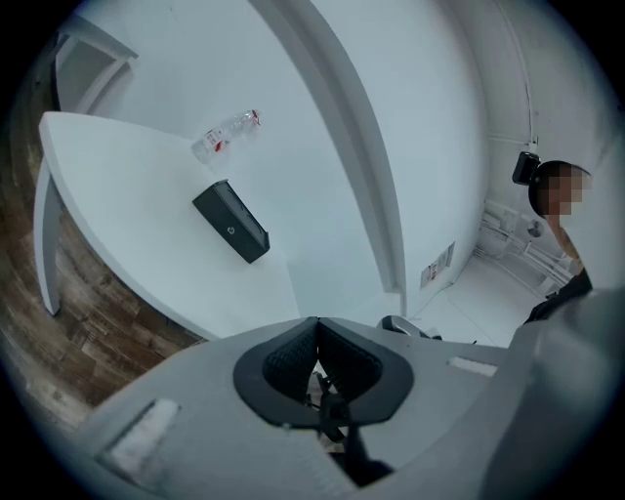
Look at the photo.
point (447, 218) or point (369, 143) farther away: point (447, 218)
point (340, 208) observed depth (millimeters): 798
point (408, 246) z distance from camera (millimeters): 912
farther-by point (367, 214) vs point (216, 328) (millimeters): 683
